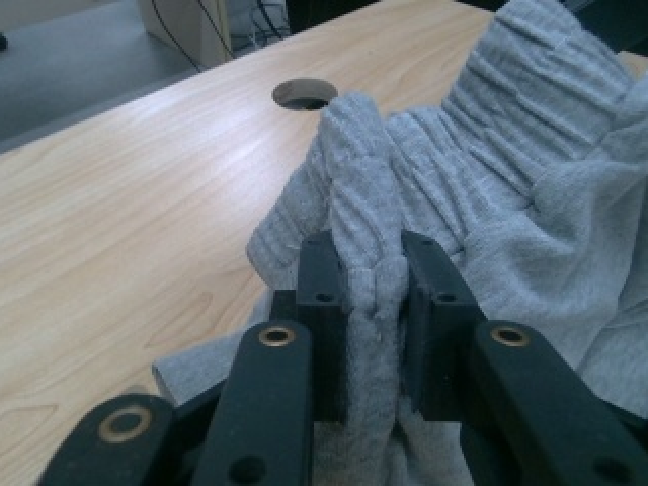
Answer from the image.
The point at <377, 420> appears at a camera distance of 86 mm.
The range from the camera to the point at <246, 314> is 198 mm.
Taking depth into account, the point at <195, 205> and the point at <333, 96> are 154 mm apart.
The distance from the camera to the point at <195, 205> is 247 mm.
Checking the point at <333, 96> against the point at <365, 21>, the farther from the camera turns out to be the point at <365, 21>.
Straight-line distance, the point at <191, 227> to the point at <246, 314>: 65 mm.
The point at <628, 229> is at a depth of 111 mm.
